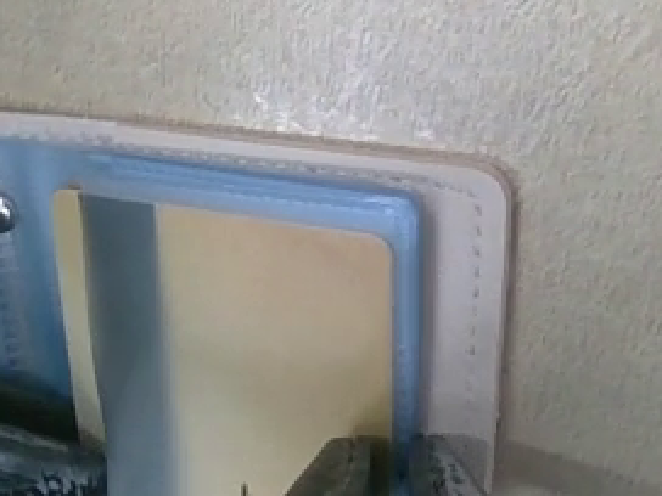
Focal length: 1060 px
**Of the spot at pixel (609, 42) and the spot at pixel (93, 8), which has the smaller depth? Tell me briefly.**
Closer: the spot at pixel (609, 42)

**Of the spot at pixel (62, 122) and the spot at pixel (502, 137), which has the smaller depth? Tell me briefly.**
Closer: the spot at pixel (502, 137)

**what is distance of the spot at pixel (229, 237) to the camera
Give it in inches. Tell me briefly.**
5.9 inches or so.

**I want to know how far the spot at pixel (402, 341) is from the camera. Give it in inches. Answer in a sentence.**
It's roughly 5.7 inches from the lens.

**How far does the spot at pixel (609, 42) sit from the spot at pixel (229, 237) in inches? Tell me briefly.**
Estimated: 2.3 inches.

